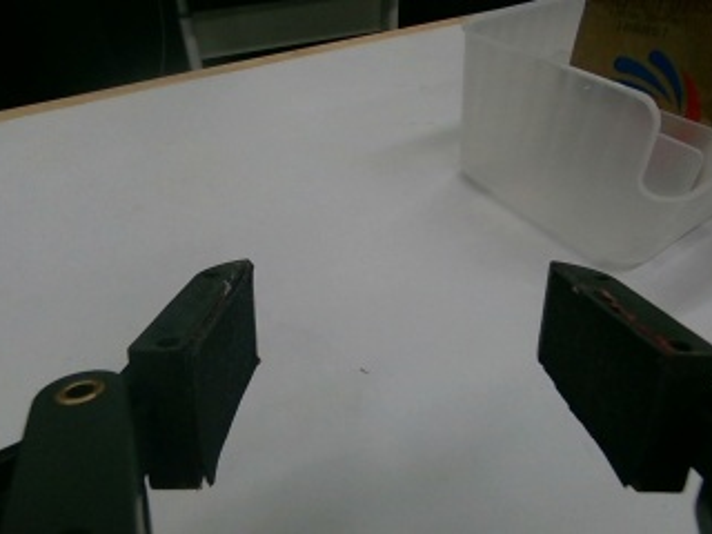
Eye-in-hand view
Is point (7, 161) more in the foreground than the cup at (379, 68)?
This photo doesn't show any cup.
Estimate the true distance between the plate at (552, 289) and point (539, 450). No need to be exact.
I don't see any plate in this image.
Tell me the distance from the viewpoint to the tray at (575, 134). No need to be exact.
Somewhere near 23 centimeters.
depth from camera for the packet
No need to be exact.
I'd estimate 24 centimeters.
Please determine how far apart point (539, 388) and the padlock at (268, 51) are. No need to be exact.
I can't find the padlock in this picture.
